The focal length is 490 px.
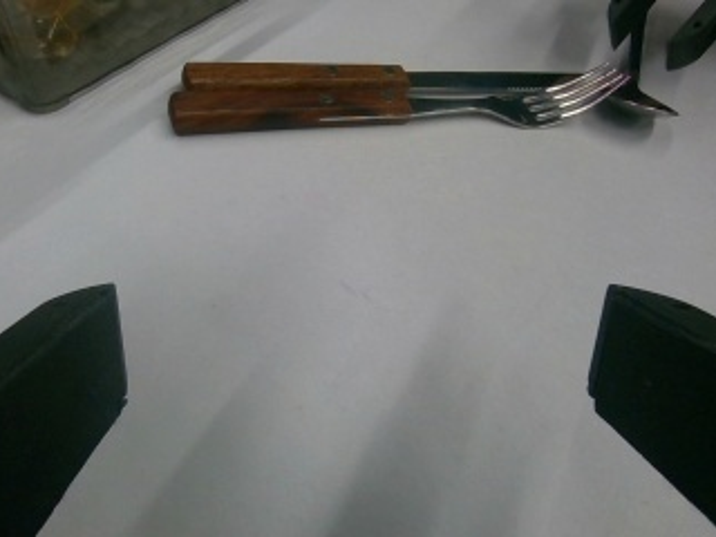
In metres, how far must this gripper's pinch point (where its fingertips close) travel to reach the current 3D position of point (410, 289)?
0.051

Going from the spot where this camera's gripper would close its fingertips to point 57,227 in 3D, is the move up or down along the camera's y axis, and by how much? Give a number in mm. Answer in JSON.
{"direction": "up", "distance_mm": 21}

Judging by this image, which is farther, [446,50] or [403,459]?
[446,50]

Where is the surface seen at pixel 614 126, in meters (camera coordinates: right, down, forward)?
(0.122, -0.068, 0.245)

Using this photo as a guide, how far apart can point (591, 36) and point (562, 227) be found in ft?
0.559

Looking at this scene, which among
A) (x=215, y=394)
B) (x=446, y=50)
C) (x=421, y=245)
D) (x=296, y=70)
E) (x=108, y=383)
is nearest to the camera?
(x=108, y=383)

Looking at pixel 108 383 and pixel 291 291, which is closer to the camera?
pixel 108 383

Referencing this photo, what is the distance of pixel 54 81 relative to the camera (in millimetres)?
168

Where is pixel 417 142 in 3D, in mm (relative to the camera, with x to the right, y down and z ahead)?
(24, -53, 207)

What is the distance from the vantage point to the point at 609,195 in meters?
0.213

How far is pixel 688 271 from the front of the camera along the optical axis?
0.639 feet

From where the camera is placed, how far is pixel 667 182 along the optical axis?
0.744 ft

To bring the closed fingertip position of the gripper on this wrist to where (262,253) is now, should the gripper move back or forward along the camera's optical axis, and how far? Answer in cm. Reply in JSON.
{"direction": "forward", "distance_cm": 4.3}

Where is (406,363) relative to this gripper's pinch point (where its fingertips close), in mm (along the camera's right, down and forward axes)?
(15, 20, 31)

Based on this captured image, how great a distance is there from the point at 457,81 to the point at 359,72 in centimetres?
5.1

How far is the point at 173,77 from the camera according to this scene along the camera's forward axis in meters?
0.200

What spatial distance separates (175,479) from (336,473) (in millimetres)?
40

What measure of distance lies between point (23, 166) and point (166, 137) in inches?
1.98

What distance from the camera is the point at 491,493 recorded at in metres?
0.129

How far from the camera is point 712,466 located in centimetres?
7.0

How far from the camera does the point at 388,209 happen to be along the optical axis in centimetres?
18.1

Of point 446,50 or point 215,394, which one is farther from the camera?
point 446,50

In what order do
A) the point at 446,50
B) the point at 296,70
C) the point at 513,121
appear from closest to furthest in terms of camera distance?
the point at 296,70
the point at 513,121
the point at 446,50

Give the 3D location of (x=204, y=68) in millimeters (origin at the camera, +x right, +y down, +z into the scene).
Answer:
(-61, -80, 188)

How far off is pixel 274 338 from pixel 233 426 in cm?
2.8

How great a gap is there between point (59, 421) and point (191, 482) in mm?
56

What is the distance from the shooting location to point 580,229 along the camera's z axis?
0.644 feet
